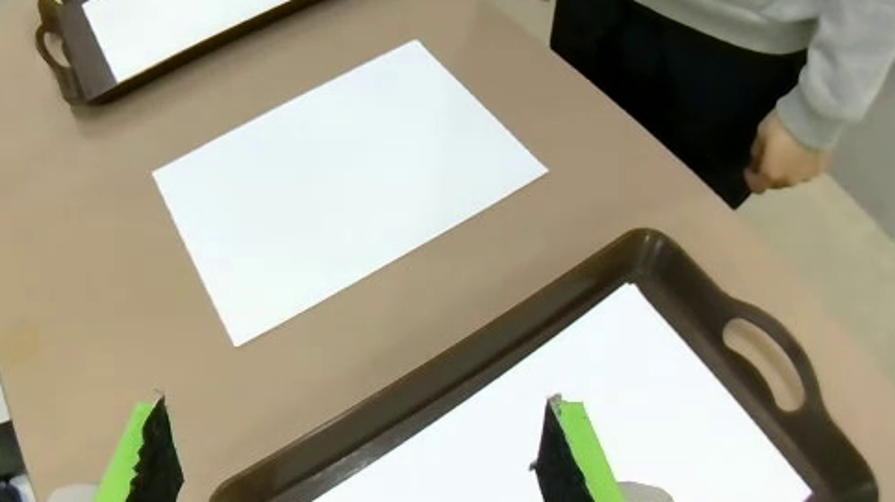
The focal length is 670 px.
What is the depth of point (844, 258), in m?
1.350
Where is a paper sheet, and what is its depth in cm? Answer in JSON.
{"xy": [358, 171], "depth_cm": 57.9}
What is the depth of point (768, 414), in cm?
39.6
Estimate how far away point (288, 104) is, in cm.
63.9
